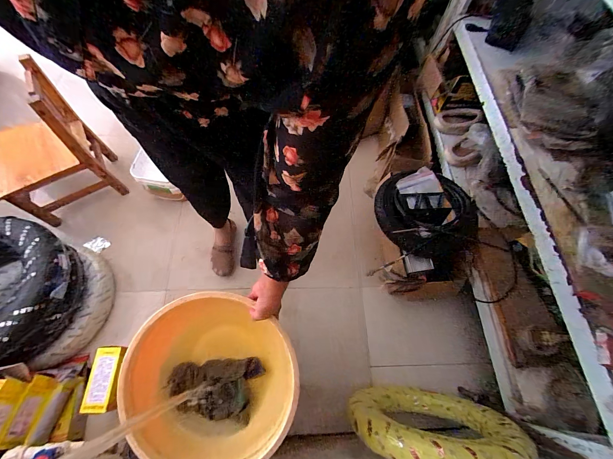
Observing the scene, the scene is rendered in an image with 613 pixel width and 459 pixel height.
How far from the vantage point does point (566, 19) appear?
32.53 inches

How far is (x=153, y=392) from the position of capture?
2.125 feet

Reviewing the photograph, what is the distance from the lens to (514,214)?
3.272 feet

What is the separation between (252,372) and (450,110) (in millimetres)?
1235

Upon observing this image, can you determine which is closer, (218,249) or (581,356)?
(581,356)

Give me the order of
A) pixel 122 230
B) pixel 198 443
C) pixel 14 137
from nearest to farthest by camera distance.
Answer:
pixel 198 443 < pixel 14 137 < pixel 122 230

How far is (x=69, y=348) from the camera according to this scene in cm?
95.1

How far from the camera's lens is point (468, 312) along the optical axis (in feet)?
3.486

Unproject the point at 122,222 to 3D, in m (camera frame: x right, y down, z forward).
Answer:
(-0.926, -0.036, 1.361)

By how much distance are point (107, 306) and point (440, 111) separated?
5.214 ft

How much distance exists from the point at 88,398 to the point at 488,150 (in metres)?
1.568

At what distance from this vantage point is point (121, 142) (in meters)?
1.409

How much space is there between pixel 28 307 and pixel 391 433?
1.082m

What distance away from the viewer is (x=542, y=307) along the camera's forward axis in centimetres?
85.0

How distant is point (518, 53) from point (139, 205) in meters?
1.698

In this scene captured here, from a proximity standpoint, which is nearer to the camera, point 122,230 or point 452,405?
point 452,405

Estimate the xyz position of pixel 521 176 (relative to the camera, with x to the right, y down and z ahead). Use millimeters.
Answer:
(592, -147, 746)

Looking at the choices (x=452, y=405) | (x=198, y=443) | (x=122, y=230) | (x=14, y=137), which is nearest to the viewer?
(x=198, y=443)

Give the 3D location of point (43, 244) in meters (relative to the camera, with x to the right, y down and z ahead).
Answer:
(-0.869, 0.051, 0.894)

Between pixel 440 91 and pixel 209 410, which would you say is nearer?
pixel 209 410

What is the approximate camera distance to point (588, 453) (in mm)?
620

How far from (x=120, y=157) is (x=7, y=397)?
106.7 centimetres

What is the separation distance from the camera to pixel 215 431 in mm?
634
